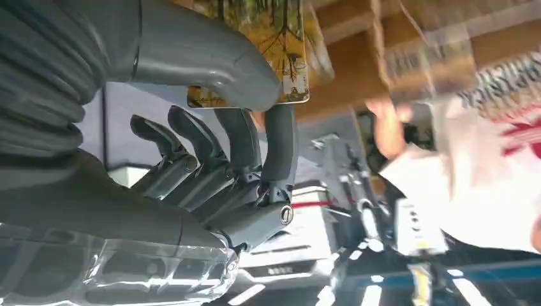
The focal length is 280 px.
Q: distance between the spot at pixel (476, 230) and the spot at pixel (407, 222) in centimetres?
117.6 cm
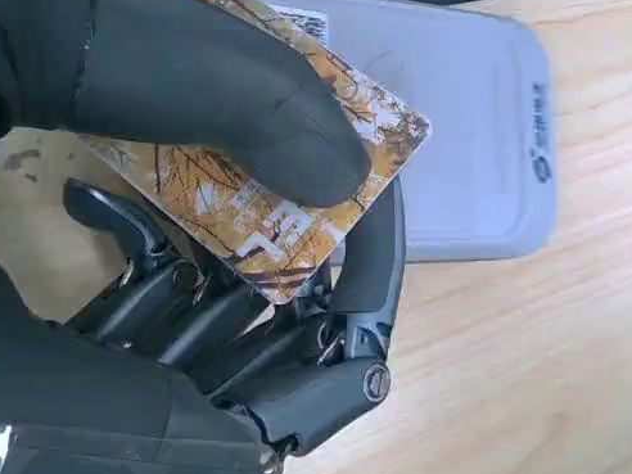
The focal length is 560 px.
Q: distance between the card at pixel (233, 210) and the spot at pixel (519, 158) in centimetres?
11.2 cm
